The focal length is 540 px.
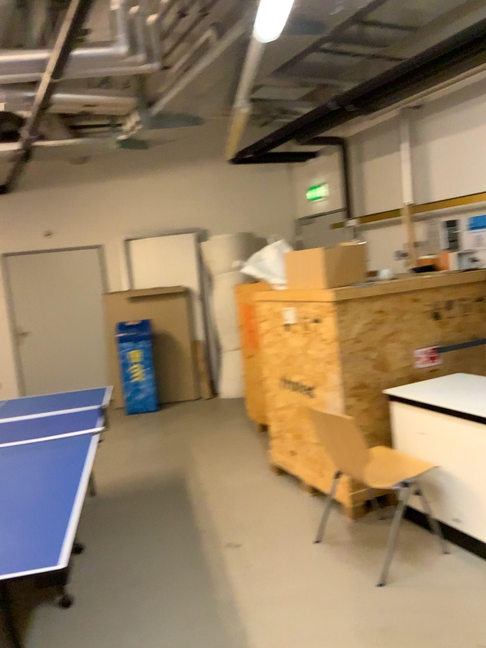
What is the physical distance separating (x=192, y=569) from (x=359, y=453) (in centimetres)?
109

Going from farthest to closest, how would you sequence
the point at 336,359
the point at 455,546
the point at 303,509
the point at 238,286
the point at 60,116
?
the point at 60,116, the point at 238,286, the point at 303,509, the point at 336,359, the point at 455,546

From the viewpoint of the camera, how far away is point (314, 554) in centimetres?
288

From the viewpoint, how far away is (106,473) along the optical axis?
4367 millimetres

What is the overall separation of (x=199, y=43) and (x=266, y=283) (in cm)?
155

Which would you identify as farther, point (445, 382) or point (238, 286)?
point (238, 286)

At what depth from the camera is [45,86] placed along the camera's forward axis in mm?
3928

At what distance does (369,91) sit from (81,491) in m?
3.62

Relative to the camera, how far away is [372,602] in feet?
8.00

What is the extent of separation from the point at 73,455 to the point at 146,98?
3.16 meters

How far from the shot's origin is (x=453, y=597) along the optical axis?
2.43m

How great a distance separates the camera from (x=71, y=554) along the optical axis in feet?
10.1

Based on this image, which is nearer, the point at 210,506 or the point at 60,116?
the point at 210,506

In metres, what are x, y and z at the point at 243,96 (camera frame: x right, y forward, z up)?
(0.01, 3.60, 1.47)

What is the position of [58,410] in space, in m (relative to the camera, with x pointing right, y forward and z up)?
(-1.22, 3.60, -0.62)

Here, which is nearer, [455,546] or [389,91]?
[455,546]

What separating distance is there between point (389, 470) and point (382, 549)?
1.48 ft

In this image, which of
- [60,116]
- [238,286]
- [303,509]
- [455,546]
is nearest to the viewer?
[455,546]

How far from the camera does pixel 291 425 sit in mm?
3520

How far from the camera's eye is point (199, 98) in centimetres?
396

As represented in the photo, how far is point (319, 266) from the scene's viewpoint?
11.0 feet

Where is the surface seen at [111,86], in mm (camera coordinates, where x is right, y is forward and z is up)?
(-1005, 4172, 1777)

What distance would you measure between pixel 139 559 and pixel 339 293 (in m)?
1.89
